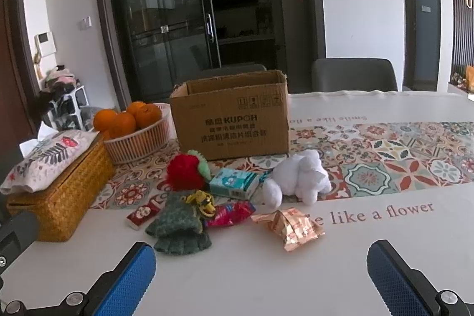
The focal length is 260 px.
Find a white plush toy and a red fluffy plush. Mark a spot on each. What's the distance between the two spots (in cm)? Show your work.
White plush toy: at (298, 179), depth: about 36.7 cm
Red fluffy plush: at (184, 170), depth: about 38.5 cm
Offset in the image plane: about 17.2 cm
Depth offset = 38.5 - 36.7 = 1.8 cm
Straight-line distance = sqrt(offset in the image plane^2 + depth offset^2) = sqrt(17.2^2 + 1.8^2) = 17.3 cm
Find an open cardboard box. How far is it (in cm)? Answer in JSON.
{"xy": [231, 119], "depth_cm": 44.7}
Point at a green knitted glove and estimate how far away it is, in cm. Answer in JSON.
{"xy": [178, 229], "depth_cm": 31.4}
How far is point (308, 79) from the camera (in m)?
1.78
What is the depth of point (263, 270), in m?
0.28
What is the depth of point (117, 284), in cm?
7.3
